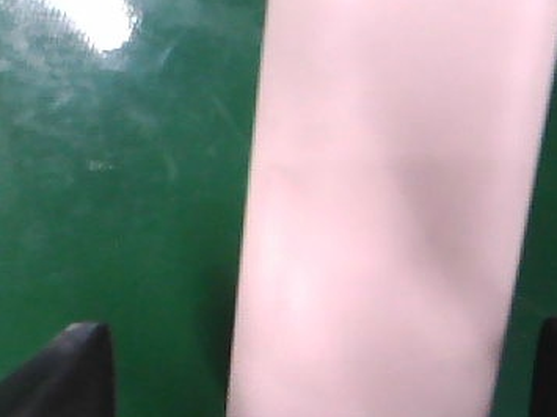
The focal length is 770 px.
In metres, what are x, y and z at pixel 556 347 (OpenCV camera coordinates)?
(0.039, 0.020, 0.109)

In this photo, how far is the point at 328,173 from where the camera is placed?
107mm

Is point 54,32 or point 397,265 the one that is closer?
point 397,265

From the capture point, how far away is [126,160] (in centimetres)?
16.4

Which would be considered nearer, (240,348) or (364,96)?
(364,96)

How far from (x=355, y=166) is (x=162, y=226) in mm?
71

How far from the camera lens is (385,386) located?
119 millimetres

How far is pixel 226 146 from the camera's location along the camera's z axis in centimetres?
16.3

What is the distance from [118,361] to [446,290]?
0.088m

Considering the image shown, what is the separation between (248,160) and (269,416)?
2.33 inches

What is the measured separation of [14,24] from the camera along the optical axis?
0.158 meters

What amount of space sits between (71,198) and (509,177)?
9.5 cm

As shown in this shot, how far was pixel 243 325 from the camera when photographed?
12.2 centimetres

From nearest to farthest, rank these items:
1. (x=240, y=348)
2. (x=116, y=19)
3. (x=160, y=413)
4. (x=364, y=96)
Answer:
(x=364, y=96) → (x=240, y=348) → (x=116, y=19) → (x=160, y=413)

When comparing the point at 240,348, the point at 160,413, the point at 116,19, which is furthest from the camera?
the point at 160,413

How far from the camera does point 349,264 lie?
0.112m

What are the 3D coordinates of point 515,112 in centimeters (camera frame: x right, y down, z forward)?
(3.3, -1.3, 10.6)

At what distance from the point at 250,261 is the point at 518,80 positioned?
1.85 inches

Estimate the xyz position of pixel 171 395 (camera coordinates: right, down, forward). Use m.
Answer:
(-0.024, 0.042, 0.177)

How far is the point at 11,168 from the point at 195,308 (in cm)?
4.8

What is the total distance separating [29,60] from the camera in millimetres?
159

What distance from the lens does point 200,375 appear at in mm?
176

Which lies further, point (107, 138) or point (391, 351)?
point (107, 138)
